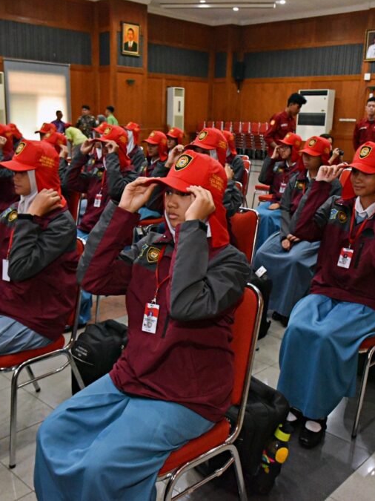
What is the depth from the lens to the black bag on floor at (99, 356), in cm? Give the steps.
Edge pixels: (124, 324), (84, 385)
Physical size across the line of sight: about 36.9 cm
Size in pixels = sqrt((124 - 84)^2 + (385 - 324)^2) = 73 px
Focal length: about 500 px
Depth = focal length * physical size / size in pixels = 500 * 36.9 / 73 = 252.7 cm
